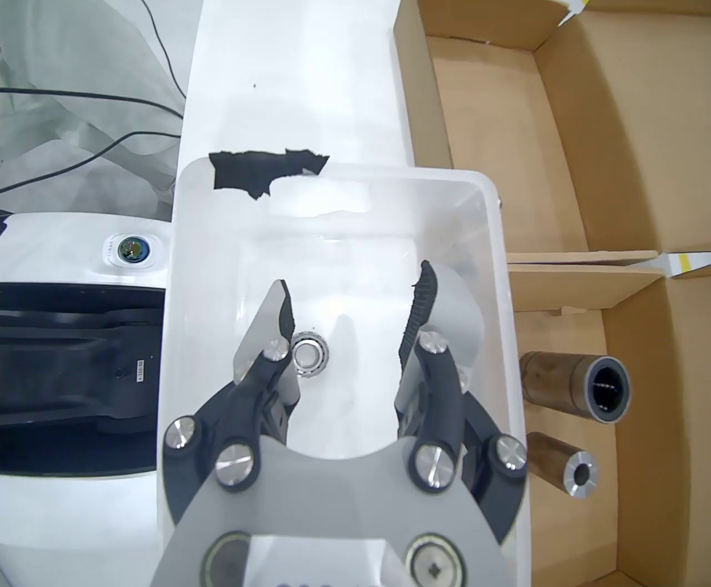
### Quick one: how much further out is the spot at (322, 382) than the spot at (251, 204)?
3.2cm

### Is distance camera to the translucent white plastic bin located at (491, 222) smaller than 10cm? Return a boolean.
False

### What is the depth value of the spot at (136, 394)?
47.5cm

